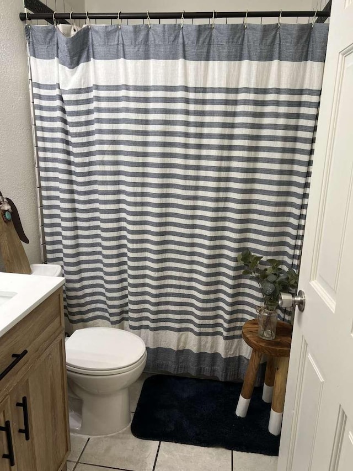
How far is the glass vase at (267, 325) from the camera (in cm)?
173.1
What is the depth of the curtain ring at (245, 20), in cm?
166.7
